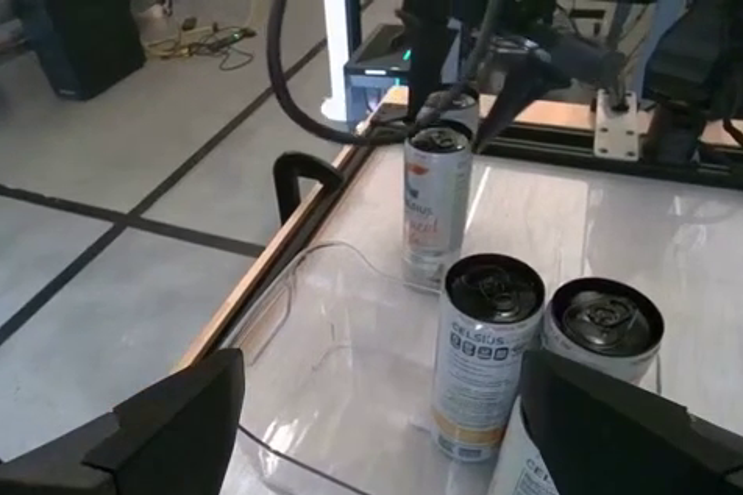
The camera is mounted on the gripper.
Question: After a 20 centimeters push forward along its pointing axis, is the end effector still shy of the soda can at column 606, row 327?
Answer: no

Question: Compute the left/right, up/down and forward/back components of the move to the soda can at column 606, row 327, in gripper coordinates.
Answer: right 12.2 centimeters, then down 5.1 centimeters, then forward 13.5 centimeters

